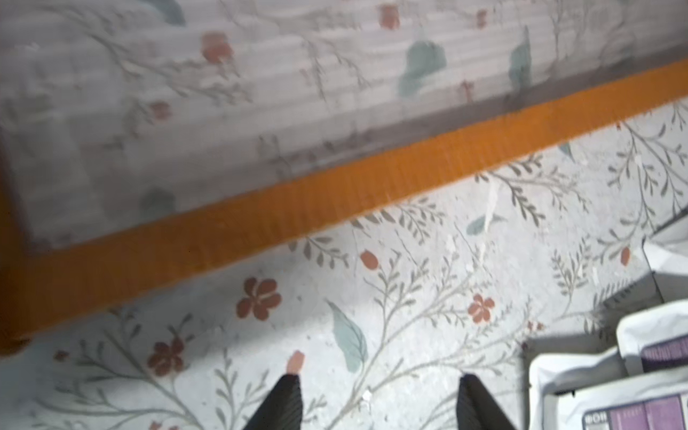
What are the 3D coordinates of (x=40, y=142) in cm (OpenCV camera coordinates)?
(-10.3, -2.4, 13.2)

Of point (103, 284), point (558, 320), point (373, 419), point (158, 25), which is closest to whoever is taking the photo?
point (103, 284)

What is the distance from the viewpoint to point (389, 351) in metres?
0.16

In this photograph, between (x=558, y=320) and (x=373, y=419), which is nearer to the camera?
(x=373, y=419)

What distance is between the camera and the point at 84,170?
0.14 metres

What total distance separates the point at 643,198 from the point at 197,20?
10.03 inches

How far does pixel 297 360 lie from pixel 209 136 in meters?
0.09

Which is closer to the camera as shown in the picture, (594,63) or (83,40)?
(83,40)

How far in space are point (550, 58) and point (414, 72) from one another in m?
0.09

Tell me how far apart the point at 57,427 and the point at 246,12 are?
15.5cm

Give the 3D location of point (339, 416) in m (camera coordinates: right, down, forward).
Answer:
(-0.001, 0.079, 0.158)

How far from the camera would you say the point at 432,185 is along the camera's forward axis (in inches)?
5.53

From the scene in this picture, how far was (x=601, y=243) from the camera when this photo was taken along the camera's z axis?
0.19 meters

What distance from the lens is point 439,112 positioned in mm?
168

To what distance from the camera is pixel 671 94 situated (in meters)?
0.18

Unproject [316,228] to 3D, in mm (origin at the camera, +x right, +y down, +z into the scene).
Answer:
(-9, 4, 129)

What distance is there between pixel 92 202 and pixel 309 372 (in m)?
0.10

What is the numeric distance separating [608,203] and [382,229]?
0.14m

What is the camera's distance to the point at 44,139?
0.13 m

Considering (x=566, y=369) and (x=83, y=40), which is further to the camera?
(x=566, y=369)

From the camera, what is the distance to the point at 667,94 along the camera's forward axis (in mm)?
177

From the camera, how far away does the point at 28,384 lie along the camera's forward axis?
13.3 centimetres

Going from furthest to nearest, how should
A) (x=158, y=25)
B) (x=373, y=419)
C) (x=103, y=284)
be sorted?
(x=373, y=419), (x=158, y=25), (x=103, y=284)
